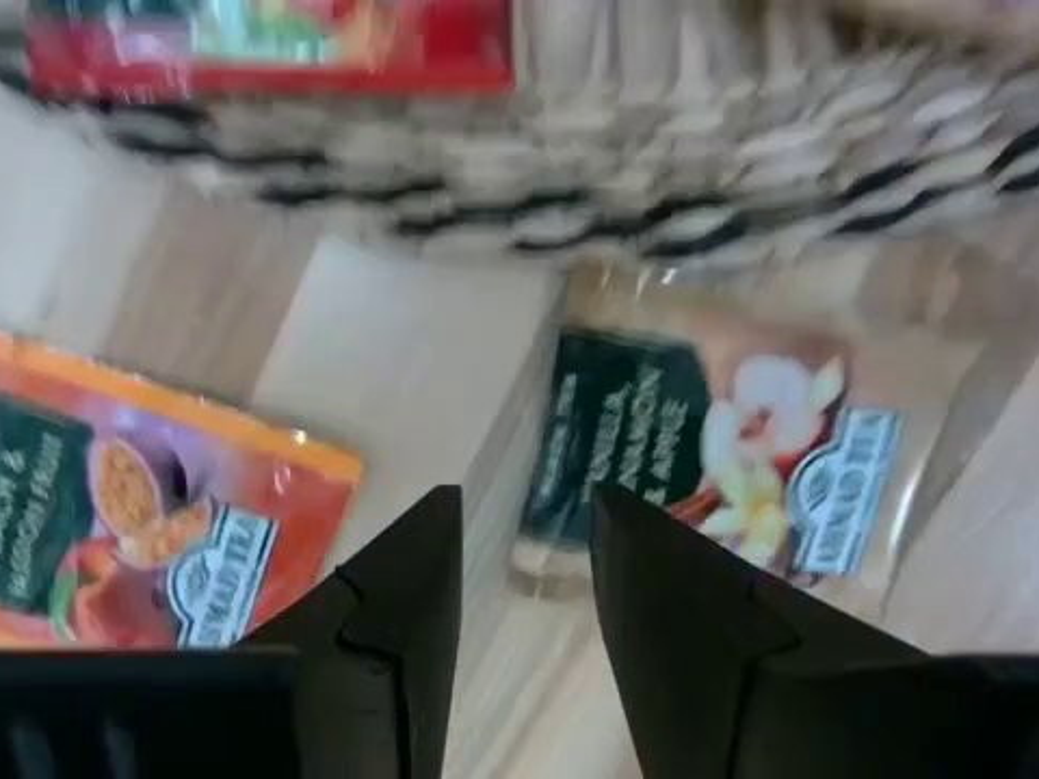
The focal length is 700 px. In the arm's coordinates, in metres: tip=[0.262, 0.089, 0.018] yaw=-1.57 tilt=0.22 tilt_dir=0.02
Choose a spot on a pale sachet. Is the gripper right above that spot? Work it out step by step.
Pale sachet: at (747, 466)
Where the gripper would land: (521, 479)
Offset right in the image ≈ 0.043 m
Offset up in the image ≈ 0.002 m
Image right, in the arm's axes = (cos(yaw), sin(yaw)) = (cos(-1.57), sin(-1.57)) = (0.001, -1.000)
Image up, in the arm's axes = (-sin(yaw), cos(yaw)) = (1.000, 0.001)
Move = offset right × image right + offset up × image up = 0.043 × (0.001, -1.000) + 0.002 × (1.000, 0.001) = (0.002, -0.043) m
Target = tip + move = (0.262, 0.089) + (0.002, -0.043) = (0.264, 0.046) m
Distance to move = √(0.002² + (-0.043)²) = 0.043 m
Lined up (within 0.02 m)? 0.043 ≥ 0.02, so no
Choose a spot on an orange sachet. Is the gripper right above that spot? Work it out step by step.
Orange sachet: at (96, 531)
Where the gripper would land: (521, 479)
Offset right in the image ≈ -0.082 m
Offset up in the image ≈ -0.010 m
Image right, in the arm's axes = (cos(yaw), sin(yaw)) = (cos(-1.57), sin(-1.57)) = (0.001, -1.000)
Image up, in the arm's axes = (-sin(yaw), cos(yaw)) = (1.000, 0.001)
Move = offset right × image right + offset up × image up = -0.082 × (0.001, -1.000) + (-0.010) × (1.000, 0.001) = (-0.010, 0.082) m
Target = tip + move = (0.262, 0.089) + (-0.010, 0.082) = (0.252, 0.171) m
Distance to move = √((-0.010)² + 0.082²) = 0.083 m
Lined up (within 0.02 m)? 0.083 ≥ 0.02, so no
